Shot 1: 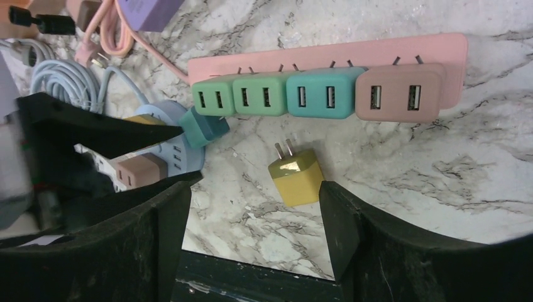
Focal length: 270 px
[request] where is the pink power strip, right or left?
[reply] Right.
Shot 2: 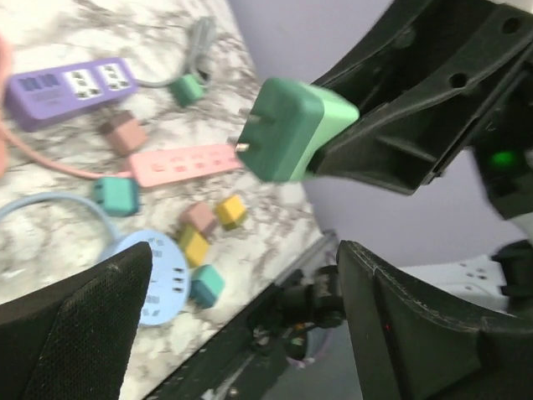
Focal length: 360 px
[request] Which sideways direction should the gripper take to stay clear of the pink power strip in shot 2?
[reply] Right.
